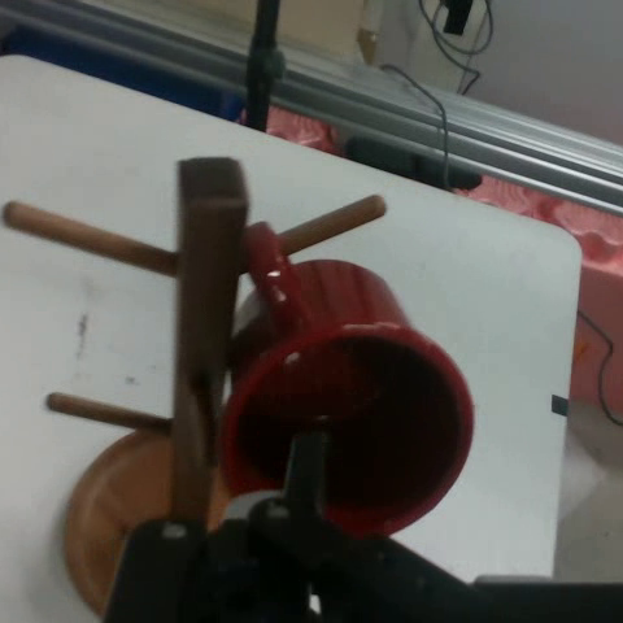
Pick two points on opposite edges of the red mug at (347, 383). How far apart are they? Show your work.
True size ≈ 9.6 cm
Opposite edges: (231, 369), (471, 399)
Size in pixels = √((471 − 231)² + (399 − 369)²) = 242 px
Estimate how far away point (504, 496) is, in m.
0.579
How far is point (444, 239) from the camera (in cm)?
73.4
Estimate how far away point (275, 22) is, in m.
0.783
